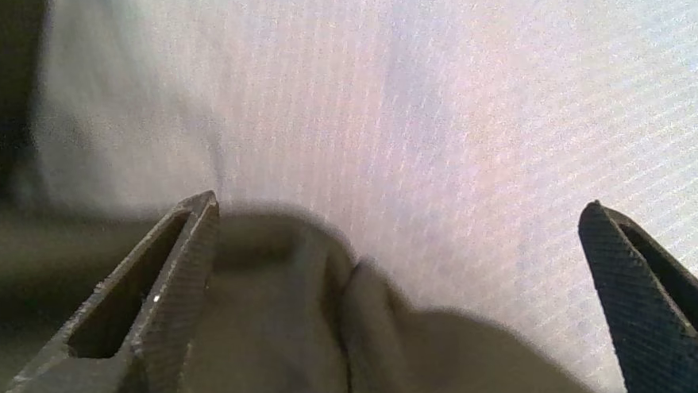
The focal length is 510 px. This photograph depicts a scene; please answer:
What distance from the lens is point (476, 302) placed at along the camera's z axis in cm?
21.8

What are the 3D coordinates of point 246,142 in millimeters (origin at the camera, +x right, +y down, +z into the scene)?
(-43, -23, 220)

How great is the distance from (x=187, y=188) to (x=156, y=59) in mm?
58

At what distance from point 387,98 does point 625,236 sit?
14.8cm

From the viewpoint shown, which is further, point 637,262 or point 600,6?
point 600,6

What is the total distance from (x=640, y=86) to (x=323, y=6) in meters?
0.168

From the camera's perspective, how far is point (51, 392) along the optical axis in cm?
6.6

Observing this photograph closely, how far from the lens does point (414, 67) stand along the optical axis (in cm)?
24.3

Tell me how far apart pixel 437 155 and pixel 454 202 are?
23mm

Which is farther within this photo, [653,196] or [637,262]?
[653,196]

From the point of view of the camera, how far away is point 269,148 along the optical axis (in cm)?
22.0

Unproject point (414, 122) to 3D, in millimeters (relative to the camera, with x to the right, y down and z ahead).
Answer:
(30, -33, 235)

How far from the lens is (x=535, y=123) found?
0.247m

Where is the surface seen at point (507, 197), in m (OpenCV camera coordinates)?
(0.073, 0.001, 0.233)

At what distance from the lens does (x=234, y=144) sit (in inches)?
8.62

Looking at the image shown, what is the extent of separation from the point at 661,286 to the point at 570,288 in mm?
144

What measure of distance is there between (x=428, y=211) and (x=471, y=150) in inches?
1.46

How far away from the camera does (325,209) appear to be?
219 mm

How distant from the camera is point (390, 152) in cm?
22.9

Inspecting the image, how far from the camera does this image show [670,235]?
24.5 centimetres
